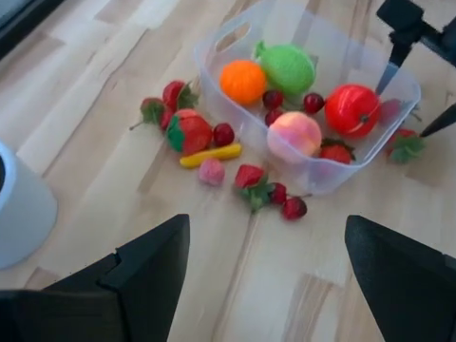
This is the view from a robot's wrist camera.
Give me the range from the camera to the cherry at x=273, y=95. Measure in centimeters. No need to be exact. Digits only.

35

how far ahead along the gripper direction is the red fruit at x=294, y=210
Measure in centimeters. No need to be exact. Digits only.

17

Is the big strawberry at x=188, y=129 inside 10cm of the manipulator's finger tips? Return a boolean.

false

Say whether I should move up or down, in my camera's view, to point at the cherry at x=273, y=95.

up

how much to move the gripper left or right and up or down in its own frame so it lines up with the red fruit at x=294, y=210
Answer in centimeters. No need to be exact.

right: 4, down: 8

